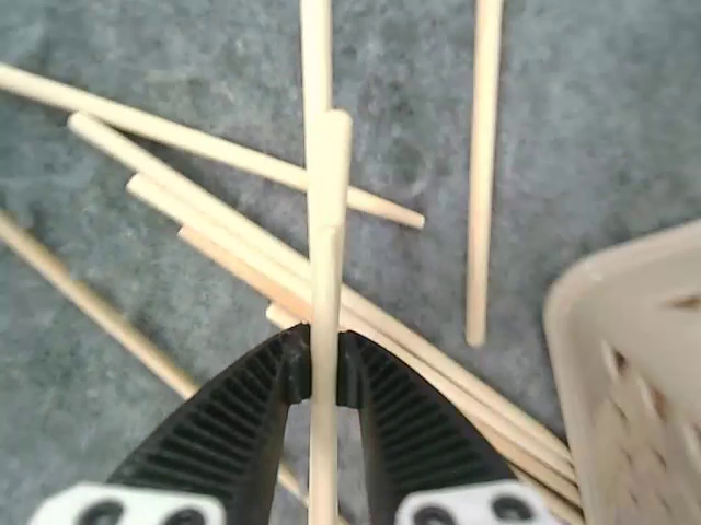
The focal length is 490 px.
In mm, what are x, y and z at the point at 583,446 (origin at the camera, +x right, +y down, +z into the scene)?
(74, 61, 165)

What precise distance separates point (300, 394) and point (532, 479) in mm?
112

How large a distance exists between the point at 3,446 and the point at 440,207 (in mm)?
174

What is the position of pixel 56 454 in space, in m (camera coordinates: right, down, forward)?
(-0.109, 0.068, 0.176)

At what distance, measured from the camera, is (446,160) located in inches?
5.43

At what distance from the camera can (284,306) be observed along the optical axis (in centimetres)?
15.4

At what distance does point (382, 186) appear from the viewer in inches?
5.53

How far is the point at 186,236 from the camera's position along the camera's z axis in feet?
0.467

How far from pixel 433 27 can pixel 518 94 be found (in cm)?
2.9

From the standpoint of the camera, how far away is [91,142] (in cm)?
13.4

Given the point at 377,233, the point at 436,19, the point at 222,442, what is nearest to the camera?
the point at 222,442

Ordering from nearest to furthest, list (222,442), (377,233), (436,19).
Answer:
(222,442)
(436,19)
(377,233)

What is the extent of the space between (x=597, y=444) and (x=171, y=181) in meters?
0.145

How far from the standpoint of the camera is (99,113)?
12.7 centimetres

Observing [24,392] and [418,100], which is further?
[24,392]

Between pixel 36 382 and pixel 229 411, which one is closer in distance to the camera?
pixel 229 411

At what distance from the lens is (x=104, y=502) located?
0.072 meters

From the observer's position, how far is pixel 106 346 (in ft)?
0.521

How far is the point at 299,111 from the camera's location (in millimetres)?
131

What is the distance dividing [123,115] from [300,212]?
52 millimetres

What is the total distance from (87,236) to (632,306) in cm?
15.2

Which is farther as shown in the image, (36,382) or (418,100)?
(36,382)

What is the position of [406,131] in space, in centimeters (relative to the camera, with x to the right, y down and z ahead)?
(1.2, -3.6, 13.5)
